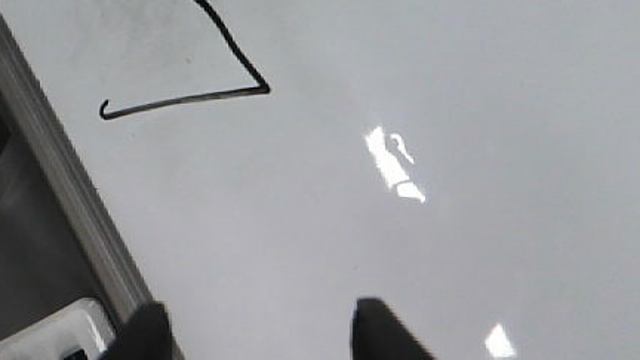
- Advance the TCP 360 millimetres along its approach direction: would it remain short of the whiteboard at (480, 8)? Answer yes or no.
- no
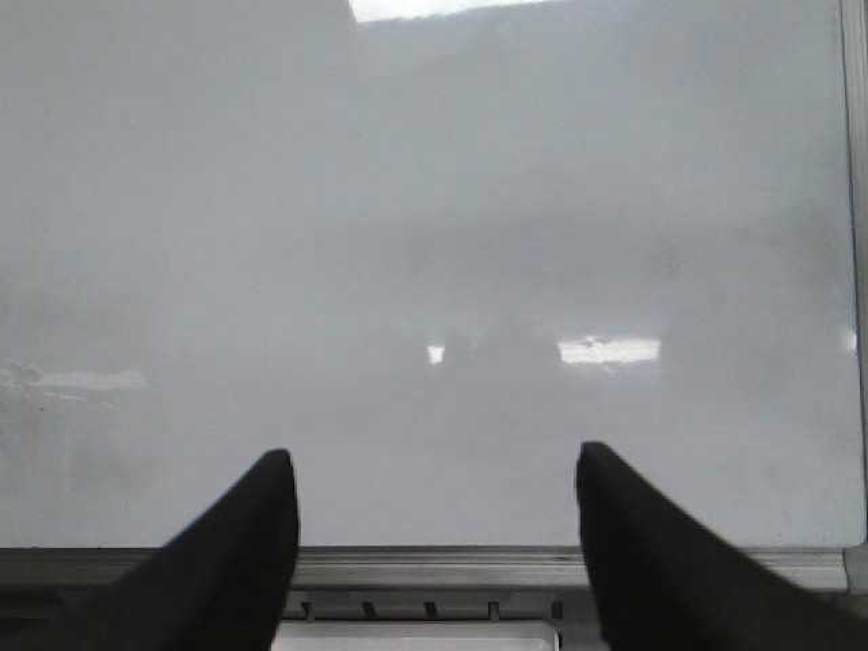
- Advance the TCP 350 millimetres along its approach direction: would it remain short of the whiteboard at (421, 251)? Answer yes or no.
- no
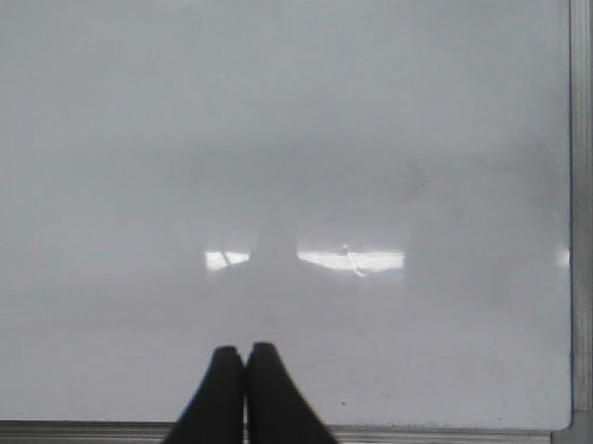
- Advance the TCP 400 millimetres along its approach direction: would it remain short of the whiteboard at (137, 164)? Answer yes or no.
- no
